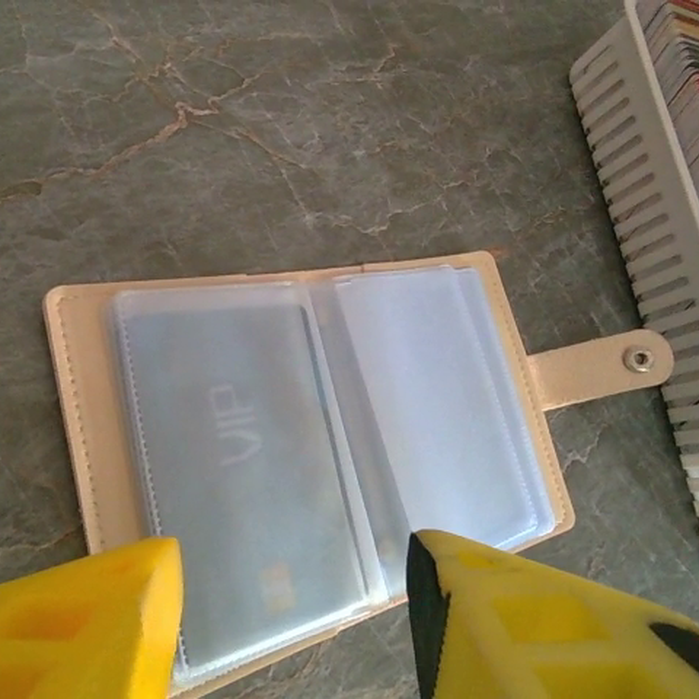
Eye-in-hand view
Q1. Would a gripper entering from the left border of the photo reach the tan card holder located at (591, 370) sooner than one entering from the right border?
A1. no

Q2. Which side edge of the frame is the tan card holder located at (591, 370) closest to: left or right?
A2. right

